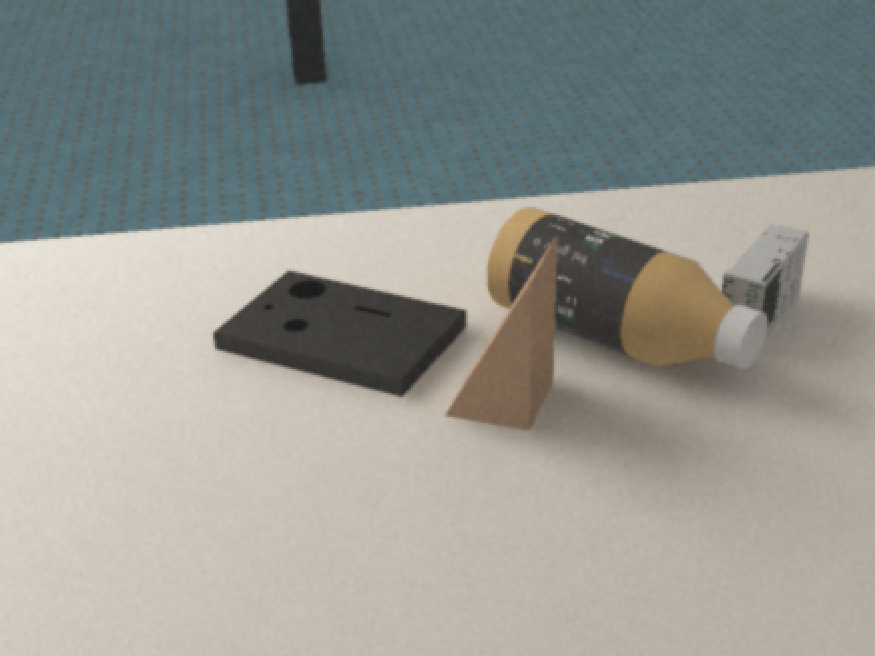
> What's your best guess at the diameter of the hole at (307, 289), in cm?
2.1 cm
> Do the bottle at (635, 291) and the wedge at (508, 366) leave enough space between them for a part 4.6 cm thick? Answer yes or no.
no
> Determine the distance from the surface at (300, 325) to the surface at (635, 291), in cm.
18.5 cm
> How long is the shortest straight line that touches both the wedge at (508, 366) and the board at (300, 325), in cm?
2.0 cm
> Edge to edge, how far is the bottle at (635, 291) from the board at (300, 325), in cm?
1.5 cm
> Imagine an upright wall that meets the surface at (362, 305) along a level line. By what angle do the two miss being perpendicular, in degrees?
1 degree
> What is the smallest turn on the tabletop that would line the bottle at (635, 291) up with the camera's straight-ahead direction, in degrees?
49 degrees
